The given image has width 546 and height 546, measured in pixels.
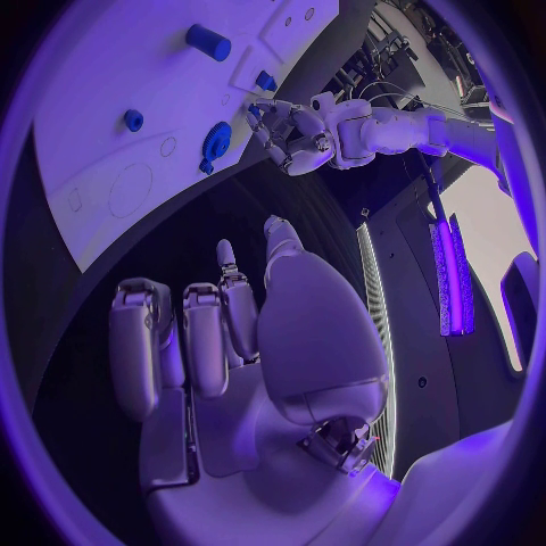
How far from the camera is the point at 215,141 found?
0.19 m
